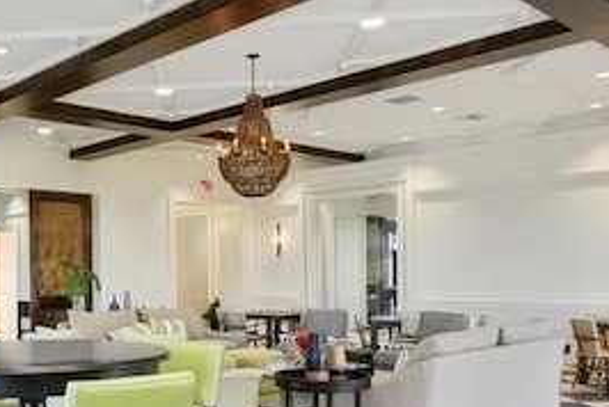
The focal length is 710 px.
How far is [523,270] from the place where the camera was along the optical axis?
1042 cm

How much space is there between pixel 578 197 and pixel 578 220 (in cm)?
29

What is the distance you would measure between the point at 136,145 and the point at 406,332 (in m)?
4.33

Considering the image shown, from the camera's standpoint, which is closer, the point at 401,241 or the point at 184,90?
the point at 184,90

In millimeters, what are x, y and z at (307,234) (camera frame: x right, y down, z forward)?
(-9, 549, 12300)

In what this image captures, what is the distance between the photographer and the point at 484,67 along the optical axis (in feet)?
23.4

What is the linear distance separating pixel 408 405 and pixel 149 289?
7229 mm

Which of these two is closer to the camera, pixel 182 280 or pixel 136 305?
pixel 136 305

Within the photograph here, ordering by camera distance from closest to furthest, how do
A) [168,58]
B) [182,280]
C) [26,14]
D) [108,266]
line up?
[26,14]
[168,58]
[108,266]
[182,280]

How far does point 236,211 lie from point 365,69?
654 cm

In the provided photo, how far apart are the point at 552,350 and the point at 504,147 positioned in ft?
17.3

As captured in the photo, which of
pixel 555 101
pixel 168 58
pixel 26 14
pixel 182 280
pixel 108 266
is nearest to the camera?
pixel 26 14

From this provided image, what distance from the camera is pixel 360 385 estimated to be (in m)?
4.41

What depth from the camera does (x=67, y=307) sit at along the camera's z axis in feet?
33.2

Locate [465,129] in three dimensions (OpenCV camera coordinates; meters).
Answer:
(2.05, -0.95, 10.31)

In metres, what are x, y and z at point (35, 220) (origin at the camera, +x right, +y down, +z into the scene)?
(-3.88, 0.23, 9.69)

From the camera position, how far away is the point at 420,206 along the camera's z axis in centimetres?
1133

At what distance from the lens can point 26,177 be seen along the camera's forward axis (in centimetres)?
950

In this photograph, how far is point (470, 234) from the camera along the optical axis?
10867mm

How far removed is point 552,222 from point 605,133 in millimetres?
1268

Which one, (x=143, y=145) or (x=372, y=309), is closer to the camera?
(x=143, y=145)

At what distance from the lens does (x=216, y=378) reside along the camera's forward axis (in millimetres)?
2883

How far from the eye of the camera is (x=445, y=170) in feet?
36.1
